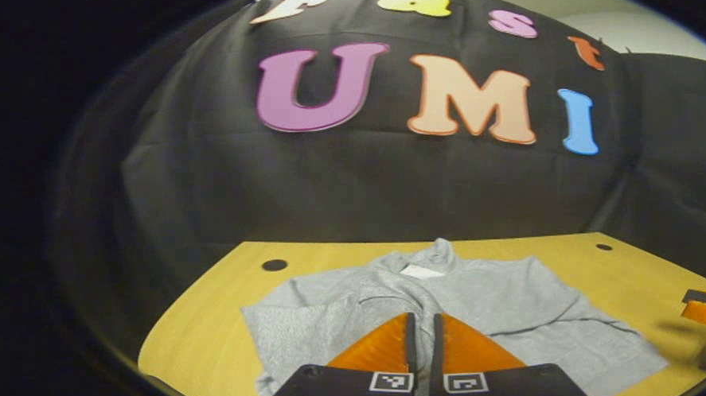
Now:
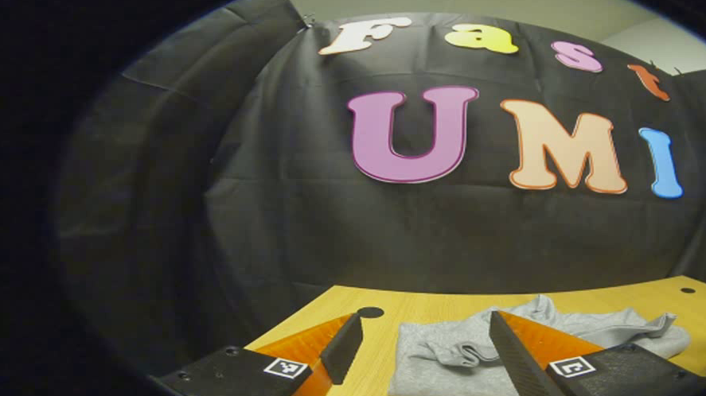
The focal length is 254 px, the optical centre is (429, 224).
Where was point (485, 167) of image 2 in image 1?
[388, 116]
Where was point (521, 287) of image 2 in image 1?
[424, 235]
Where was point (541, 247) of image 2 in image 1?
[443, 195]
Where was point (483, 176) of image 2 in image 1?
[384, 124]
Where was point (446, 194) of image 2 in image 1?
[346, 142]
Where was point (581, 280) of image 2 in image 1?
[487, 228]
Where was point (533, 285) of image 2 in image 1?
[436, 232]
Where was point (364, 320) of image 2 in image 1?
[267, 271]
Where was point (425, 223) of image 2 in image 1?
[324, 171]
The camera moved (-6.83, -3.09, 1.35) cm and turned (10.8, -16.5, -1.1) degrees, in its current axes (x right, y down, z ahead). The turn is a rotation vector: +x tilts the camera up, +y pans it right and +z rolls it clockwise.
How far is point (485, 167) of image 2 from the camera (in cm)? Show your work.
In image 1: (388, 116)
Lens distortion: too large to triangulate
Estimated depth ≈ 60.3 cm
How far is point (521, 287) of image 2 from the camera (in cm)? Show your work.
In image 1: (424, 235)
Lens distortion: too large to triangulate
Estimated depth ≈ 63.2 cm
